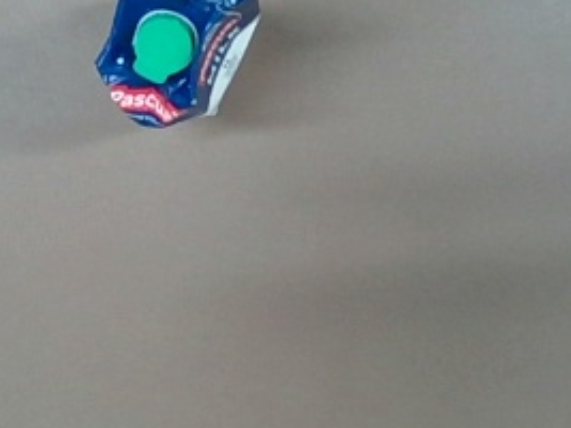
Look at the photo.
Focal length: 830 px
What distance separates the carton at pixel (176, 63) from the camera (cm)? I'd estimate 43.2 centimetres.
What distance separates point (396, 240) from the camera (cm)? I'd estimate 64.2 centimetres.
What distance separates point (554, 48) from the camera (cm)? I'd estimate 63.3 centimetres.
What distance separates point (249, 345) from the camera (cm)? I'd estimate 64.1 centimetres.
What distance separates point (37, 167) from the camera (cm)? I'd estimate 60.6 centimetres.
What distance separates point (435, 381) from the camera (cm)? I'd estimate 66.0 centimetres.
